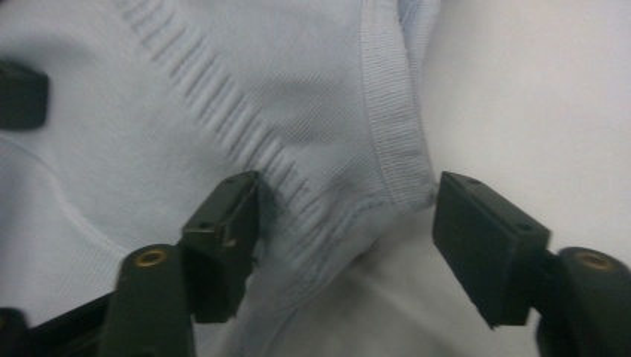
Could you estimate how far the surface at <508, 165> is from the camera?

I'd say 0.148m.

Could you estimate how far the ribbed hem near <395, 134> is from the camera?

I'd say 0.095m.

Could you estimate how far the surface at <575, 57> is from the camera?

I'd say 0.172m.

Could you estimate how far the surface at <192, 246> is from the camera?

I'd say 0.070m.

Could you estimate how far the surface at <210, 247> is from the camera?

I'd say 0.069m.

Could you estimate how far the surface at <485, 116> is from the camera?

I'd say 0.160m.

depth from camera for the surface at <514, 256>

The surface at <514, 256> sits about 0.067m away.

